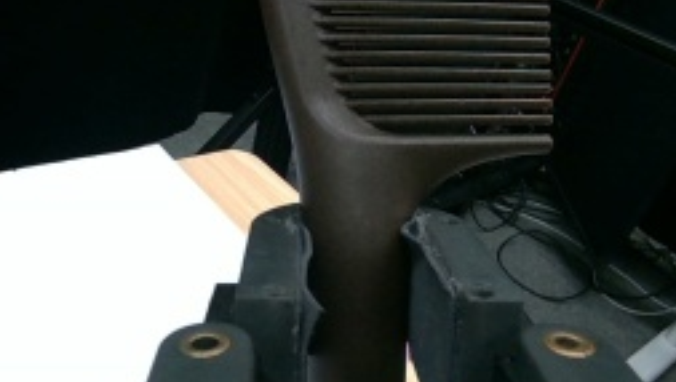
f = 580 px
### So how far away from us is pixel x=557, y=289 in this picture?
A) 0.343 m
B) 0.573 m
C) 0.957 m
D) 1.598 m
D

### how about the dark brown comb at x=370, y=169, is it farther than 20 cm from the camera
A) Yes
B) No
B

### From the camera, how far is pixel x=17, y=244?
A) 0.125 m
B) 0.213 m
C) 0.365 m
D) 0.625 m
C

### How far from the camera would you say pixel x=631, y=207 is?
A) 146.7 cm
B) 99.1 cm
A

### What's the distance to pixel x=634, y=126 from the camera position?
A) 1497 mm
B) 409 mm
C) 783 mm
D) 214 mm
A

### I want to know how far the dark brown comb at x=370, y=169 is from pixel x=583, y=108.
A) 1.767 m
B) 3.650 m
A

